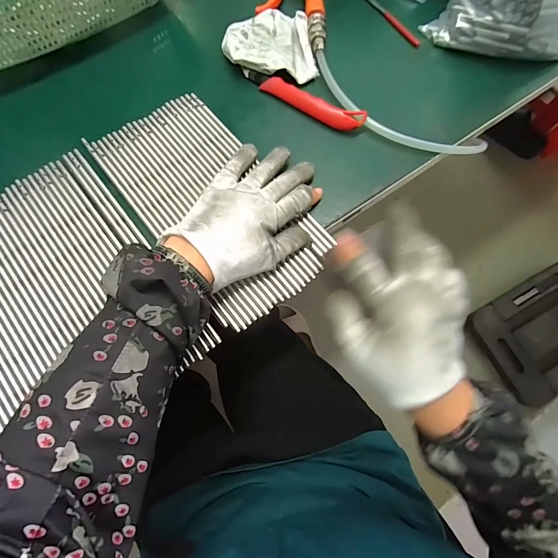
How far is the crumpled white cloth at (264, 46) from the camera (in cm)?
37.3
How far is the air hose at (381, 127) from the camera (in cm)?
36.4
